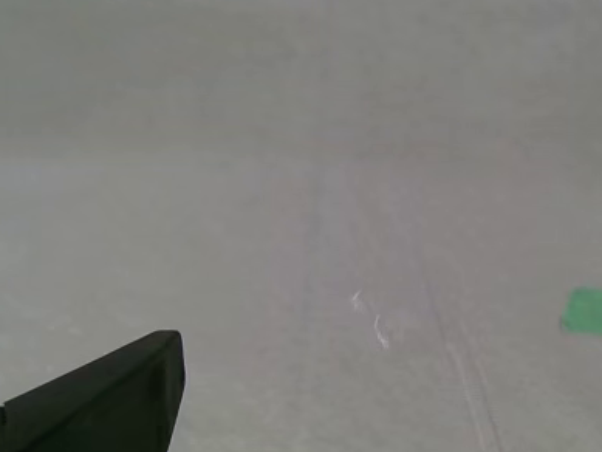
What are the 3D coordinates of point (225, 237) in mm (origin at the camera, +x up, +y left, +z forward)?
(-5, 33, 268)

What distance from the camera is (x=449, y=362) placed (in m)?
0.25

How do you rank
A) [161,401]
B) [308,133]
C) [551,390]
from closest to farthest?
[161,401], [551,390], [308,133]

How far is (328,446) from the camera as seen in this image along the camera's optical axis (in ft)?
0.82

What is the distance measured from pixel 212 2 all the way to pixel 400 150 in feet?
0.36

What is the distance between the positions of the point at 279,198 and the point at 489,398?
4.88 inches

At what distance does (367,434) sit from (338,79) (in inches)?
6.09

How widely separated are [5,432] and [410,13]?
0.25 meters

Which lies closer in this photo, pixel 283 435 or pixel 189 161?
pixel 283 435

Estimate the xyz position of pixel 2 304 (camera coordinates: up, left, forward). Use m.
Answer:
(-0.035, 0.131, 0.275)

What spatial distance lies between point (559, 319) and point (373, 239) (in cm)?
8.6

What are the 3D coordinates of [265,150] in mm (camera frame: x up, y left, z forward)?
(33, 15, 272)

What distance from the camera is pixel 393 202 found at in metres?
0.26

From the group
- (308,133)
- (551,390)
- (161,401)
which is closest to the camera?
(161,401)

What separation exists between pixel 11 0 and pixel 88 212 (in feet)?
0.35

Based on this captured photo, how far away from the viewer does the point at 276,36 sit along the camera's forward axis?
10.99 inches

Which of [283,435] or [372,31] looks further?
[372,31]

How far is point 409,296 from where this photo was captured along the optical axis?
255mm

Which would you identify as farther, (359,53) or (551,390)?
(359,53)

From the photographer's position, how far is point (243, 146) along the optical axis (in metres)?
0.27

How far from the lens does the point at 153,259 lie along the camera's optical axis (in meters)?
0.27

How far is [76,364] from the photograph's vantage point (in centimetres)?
26.7

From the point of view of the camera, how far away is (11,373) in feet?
0.89
